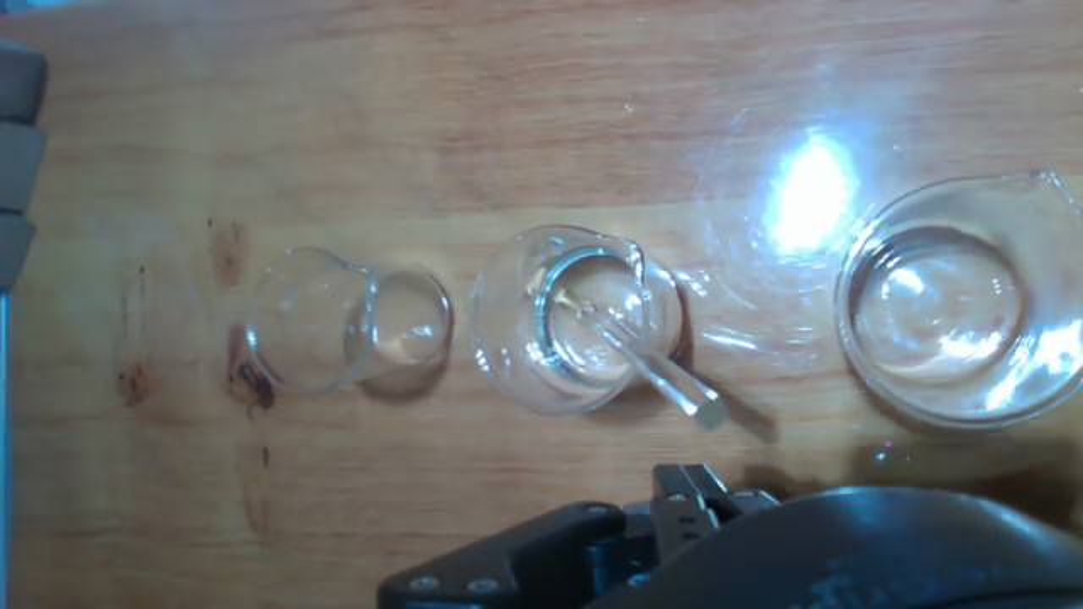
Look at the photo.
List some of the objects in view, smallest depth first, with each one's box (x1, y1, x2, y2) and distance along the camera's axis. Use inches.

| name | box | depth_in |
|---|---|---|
| glass stirring rod | [553, 289, 728, 431] | 8.8 |
| clear glass beaker | [836, 173, 1083, 430] | 14.2 |
| clear glass beaker | [472, 227, 684, 414] | 15.8 |
| clear glass beaker | [247, 249, 450, 394] | 18.8 |

